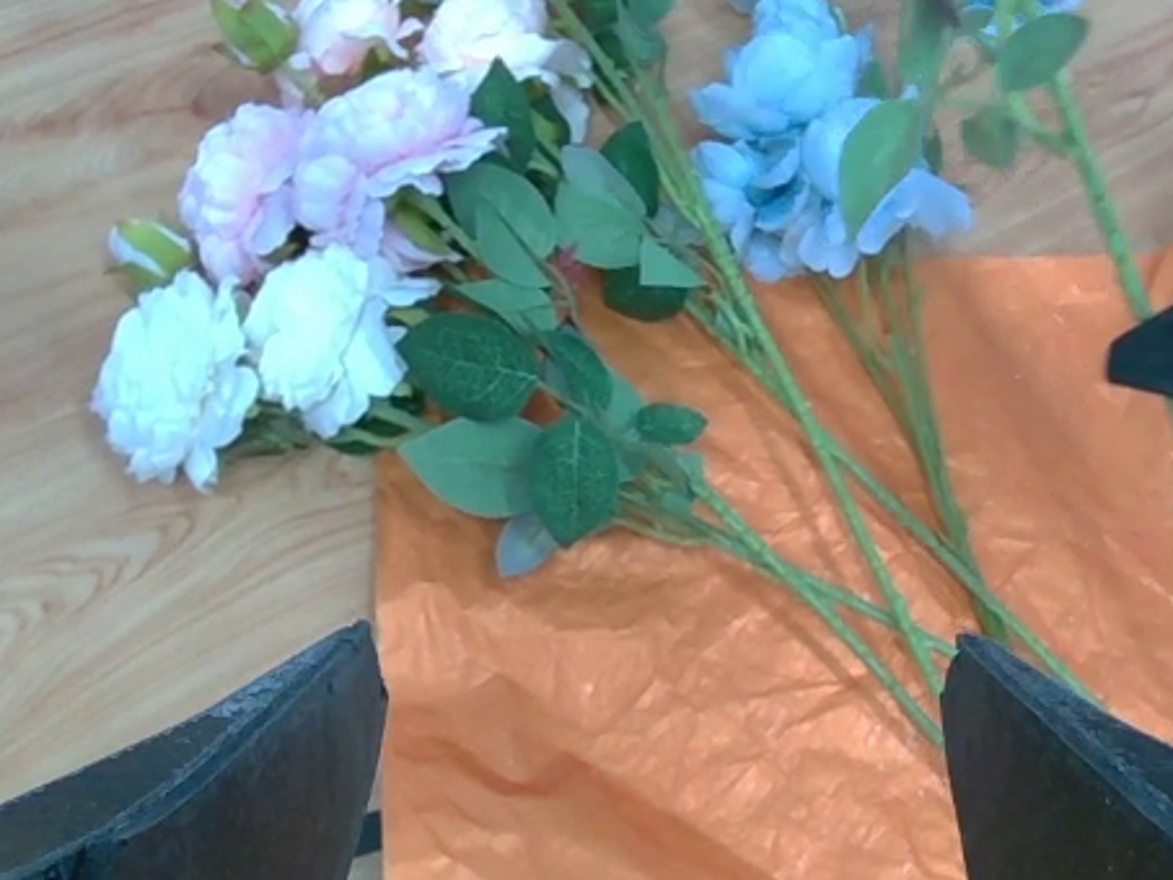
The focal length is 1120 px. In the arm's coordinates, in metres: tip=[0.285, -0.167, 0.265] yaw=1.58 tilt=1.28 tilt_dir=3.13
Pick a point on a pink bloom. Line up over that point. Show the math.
Pink bloom: at (236, 200)
Where the gripper would land: (599, 849)
Gap right in the image ≈ -0.138 m
Gap up in the image ≈ 0.217 m
Image right, in the arm's axes = (cos(yaw), sin(yaw)) = (cos(1.58), sin(1.58)) = (-0.009, 1.000)
Image up, in the arm's axes = (-sin(yaw), cos(yaw)) = (-1.000, -0.009)
Move = gap right × image right + gap up × image up = -0.138 × (-0.009, 1.000) + 0.217 × (-1.000, -0.009) = (-0.216, -0.140) m
Goal = tip + move = (0.285, -0.167) + (-0.216, -0.140) = (0.069, -0.307) m
Length of the move = √((-0.216)² + (-0.140)²) = 0.257 m
Lined up before the move (within 0.02 m)? 0.257 ≥ 0.02, so no
